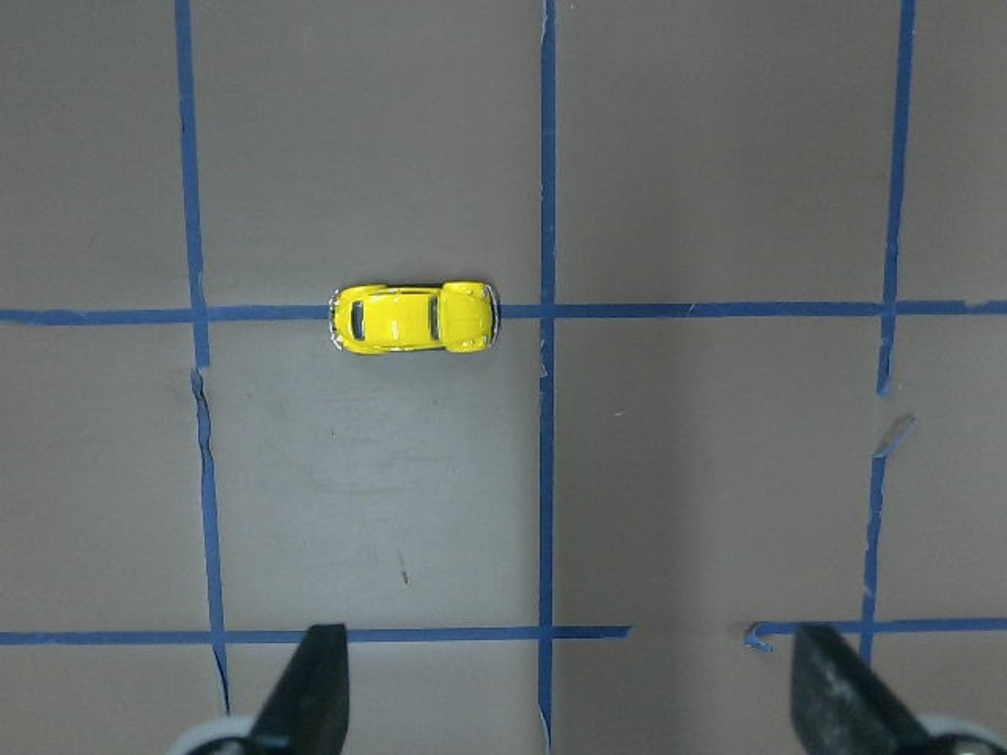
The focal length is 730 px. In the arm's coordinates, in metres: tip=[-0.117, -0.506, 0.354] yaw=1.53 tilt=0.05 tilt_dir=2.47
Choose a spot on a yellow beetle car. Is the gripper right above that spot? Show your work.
Yellow beetle car: at (452, 315)
Going straight down, the gripper lands at: (515, 423)
Error right in the image ≈ -0.040 m
Error up in the image ≈ 0.077 m
Image right, in the arm's axes = (cos(yaw), sin(yaw)) = (cos(1.53), sin(1.53)) = (0.041, 0.999)
Image up, in the arm's axes = (-sin(yaw), cos(yaw)) = (-0.999, 0.041)
Move = error right × image right + error up × image up = -0.040 × (0.041, 0.999) + 0.077 × (-0.999, 0.041) = (-0.079, -0.037) m
Target = tip + move = (-0.117, -0.506) + (-0.079, -0.037) = (-0.196, -0.543) m
Length of the move = √((-0.079)² + (-0.037)²) = 0.087 m
Lined up (within 0.02 m)? 0.087 ≥ 0.02, so no
